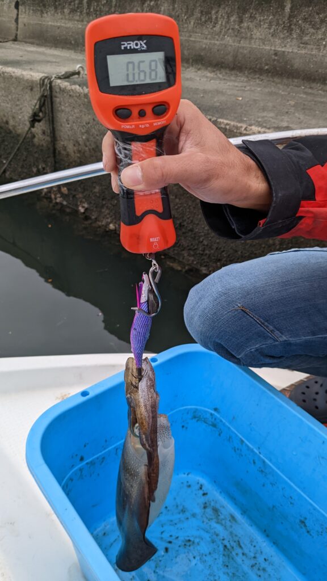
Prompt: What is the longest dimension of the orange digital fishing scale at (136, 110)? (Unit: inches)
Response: Estimated 7.8 inches.

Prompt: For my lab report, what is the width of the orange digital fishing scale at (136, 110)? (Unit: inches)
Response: Something like 2.7 inches.

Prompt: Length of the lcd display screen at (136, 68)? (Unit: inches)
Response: I make the lcd display screen at (136, 68) about 1.8 inches.

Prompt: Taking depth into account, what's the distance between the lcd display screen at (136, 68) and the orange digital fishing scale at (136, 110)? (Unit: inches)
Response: About 1.3 inches, straight-line.

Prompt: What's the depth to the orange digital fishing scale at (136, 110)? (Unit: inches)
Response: Roughly 21.9 inches.

